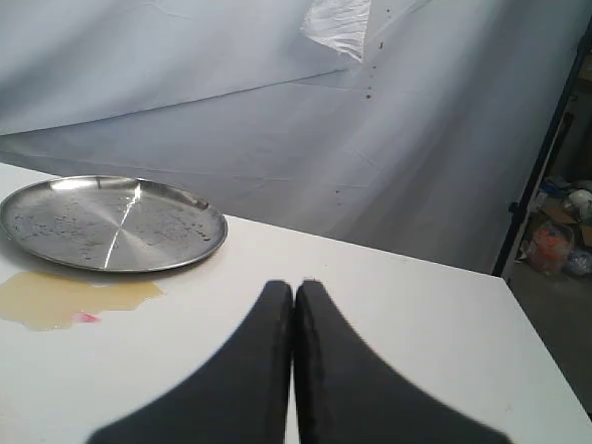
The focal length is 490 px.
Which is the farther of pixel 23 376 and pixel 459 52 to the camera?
pixel 459 52

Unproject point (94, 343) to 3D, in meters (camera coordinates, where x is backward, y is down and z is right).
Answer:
(-0.430, 0.104, -0.173)

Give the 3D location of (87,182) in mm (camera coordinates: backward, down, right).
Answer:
(-712, -57, -301)

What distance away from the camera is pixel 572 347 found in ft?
7.665

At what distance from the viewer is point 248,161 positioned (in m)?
1.287

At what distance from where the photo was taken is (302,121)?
4.122ft

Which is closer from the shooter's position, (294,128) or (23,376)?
(23,376)

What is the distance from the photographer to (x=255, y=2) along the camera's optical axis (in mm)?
1156

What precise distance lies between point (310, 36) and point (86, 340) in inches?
35.81

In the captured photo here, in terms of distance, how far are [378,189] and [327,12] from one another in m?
0.461

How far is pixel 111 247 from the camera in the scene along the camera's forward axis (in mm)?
573

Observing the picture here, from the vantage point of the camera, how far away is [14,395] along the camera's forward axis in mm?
364

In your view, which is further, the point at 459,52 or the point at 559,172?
the point at 559,172

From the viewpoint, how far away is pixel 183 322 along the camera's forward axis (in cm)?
48.3

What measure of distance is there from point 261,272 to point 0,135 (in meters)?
1.021

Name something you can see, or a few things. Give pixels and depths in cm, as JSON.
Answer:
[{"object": "plate", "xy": [112, 225], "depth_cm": 62.1}]

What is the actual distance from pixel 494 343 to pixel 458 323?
0.044 meters

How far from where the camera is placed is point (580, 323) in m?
2.575
